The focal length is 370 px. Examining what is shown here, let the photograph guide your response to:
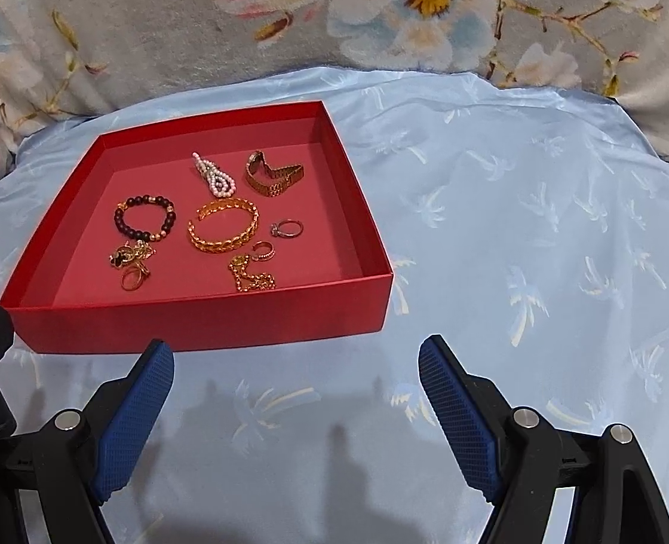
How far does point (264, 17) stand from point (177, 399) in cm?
42.4

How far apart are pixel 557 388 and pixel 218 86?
47.8 centimetres

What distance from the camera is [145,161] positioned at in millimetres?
348

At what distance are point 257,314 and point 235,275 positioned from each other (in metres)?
0.067

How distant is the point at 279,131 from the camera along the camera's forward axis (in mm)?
358

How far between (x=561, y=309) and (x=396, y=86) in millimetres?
310

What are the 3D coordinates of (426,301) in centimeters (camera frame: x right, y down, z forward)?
(6.0, 2.0, 23.6)

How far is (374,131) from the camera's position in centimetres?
36.5

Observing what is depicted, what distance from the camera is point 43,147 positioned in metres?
0.379

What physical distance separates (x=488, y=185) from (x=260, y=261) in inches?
8.39

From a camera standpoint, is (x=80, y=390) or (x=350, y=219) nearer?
(x=80, y=390)

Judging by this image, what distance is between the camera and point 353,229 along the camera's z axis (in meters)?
0.265

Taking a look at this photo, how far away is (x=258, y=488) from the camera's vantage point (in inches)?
6.07

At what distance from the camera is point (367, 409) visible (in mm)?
186

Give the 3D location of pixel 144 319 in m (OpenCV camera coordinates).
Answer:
(-0.100, 0.027, 0.178)

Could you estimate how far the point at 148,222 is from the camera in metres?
0.289

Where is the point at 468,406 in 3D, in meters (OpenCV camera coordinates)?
(0.033, 0.033, 0.083)

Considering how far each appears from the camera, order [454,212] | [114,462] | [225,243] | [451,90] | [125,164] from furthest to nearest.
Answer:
[451,90]
[125,164]
[454,212]
[225,243]
[114,462]

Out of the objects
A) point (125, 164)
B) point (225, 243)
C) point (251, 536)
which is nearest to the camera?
point (251, 536)

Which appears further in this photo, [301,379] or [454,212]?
[454,212]

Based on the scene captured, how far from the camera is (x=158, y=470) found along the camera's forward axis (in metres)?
0.154

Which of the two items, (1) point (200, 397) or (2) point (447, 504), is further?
(1) point (200, 397)

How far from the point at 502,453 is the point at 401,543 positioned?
0.107 metres
